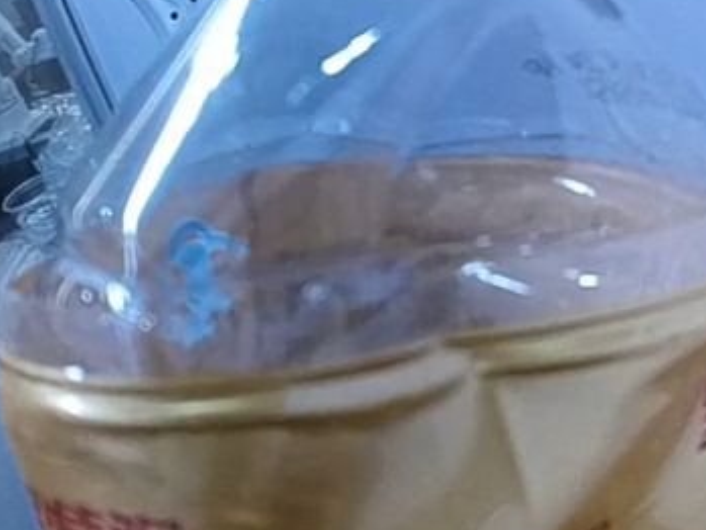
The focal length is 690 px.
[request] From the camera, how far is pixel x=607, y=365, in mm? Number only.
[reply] 51
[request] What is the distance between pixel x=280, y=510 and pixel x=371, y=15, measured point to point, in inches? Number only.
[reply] 1.7
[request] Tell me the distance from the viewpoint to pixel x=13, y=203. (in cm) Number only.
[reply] 85.6
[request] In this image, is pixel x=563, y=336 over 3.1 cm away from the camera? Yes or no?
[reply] yes
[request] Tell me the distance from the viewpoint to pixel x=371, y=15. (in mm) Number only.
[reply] 60
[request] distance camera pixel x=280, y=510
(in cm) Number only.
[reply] 5.0
